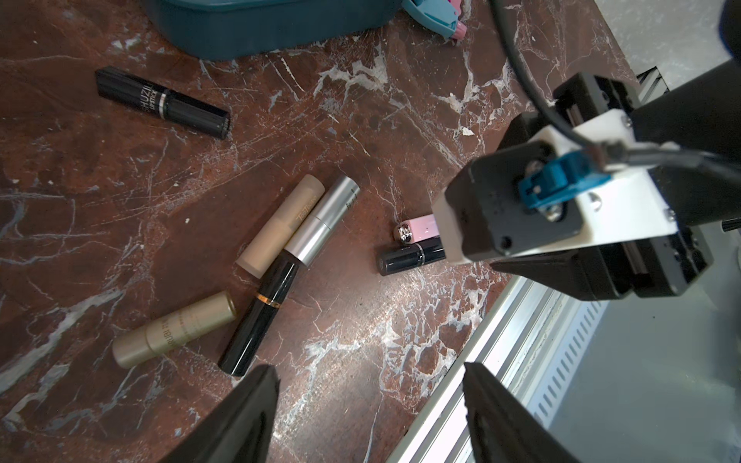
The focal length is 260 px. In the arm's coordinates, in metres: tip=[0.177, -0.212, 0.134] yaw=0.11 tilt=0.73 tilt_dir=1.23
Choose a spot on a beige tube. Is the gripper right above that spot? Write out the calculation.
Beige tube: pixel (280, 236)
Going straight down, the gripper lands at: (312, 324)
Gap right in the picture ≈ -0.029 m
Gap up in the picture ≈ 0.063 m
Picture right, in the arm's axes = (cos(yaw), sin(yaw)) = (cos(0.11), sin(0.11)) = (0.994, 0.110)
Picture up, in the arm's axes = (-sin(yaw), cos(yaw)) = (-0.110, 0.994)
Move = gap right × picture right + gap up × picture up = -0.029 × (0.994, 0.110) + 0.063 × (-0.110, 0.994) = (-0.036, 0.059) m
New position = tip + move = (0.177, -0.212) + (-0.036, 0.059) = (0.141, -0.153) m
Length of the move = √((-0.036)² + 0.059²) = 0.069 m
Lined up (within 0.02 m)? 0.069 ≥ 0.02, so no
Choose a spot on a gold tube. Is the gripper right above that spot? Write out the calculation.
Gold tube: pixel (174, 331)
Going straight down, the gripper lands at: (312, 324)
Gap right in the picture ≈ -0.088 m
Gap up in the picture ≈ 0.004 m
Picture right, in the arm's axes = (cos(yaw), sin(yaw)) = (cos(0.11), sin(0.11)) = (0.994, 0.110)
Picture up, in the arm's axes = (-sin(yaw), cos(yaw)) = (-0.110, 0.994)
Move = gap right × picture right + gap up × picture up = -0.088 × (0.994, 0.110) + 0.004 × (-0.110, 0.994) = (-0.088, -0.006) m
New position = tip + move = (0.177, -0.212) + (-0.088, -0.006) = (0.089, -0.218) m
Length of the move = √((-0.088)² + (-0.006)²) = 0.088 m
Lined up (within 0.02 m)? 0.088 ≥ 0.02, so no
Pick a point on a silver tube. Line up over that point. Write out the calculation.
Silver tube: pixel (324, 220)
Going straight down, the gripper lands at: (312, 324)
Gap right in the picture ≈ 0.003 m
Gap up in the picture ≈ 0.075 m
Picture right, in the arm's axes = (cos(yaw), sin(yaw)) = (cos(0.11), sin(0.11)) = (0.994, 0.110)
Picture up, in the arm's axes = (-sin(yaw), cos(yaw)) = (-0.110, 0.994)
Move = gap right × picture right + gap up × picture up = 0.003 × (0.994, 0.110) + 0.075 × (-0.110, 0.994) = (-0.005, 0.075) m
New position = tip + move = (0.177, -0.212) + (-0.005, 0.075) = (0.172, -0.137) m
Length of the move = √((-0.005)² + 0.075²) = 0.075 m
Lined up already (within 0.02 m)? 0.075 ≥ 0.02, so no
